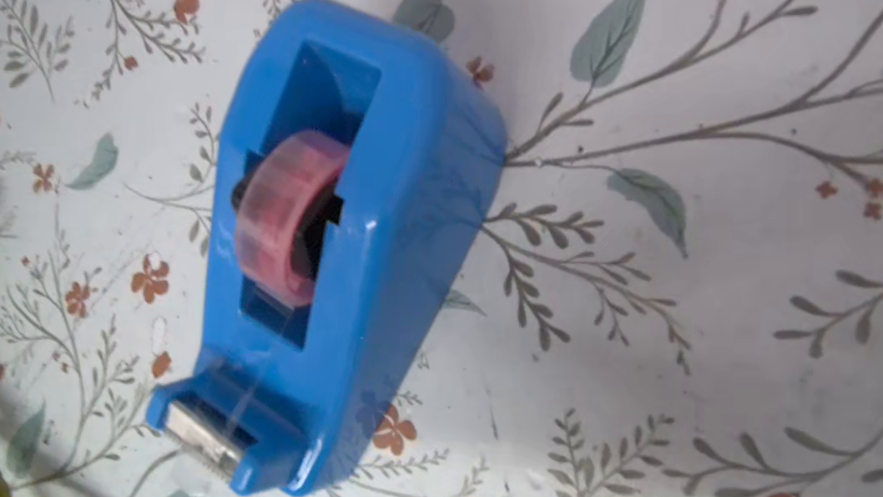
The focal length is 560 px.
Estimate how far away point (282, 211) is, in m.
0.12
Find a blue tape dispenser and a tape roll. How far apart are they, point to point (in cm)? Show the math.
Blue tape dispenser: pixel (365, 139), depth ≈ 12.4 cm
Tape roll: pixel (281, 211), depth ≈ 12.3 cm
Gap in the image plane ≈ 2.4 cm
Depth gap = 12.4 − 12.3 = 0.1 cm
Total distance = √(gap in the image plane² + depth gap²) = √(2.4² + 0.1²) = 2.4 cm
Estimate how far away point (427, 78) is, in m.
0.12
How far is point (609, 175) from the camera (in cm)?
15.5
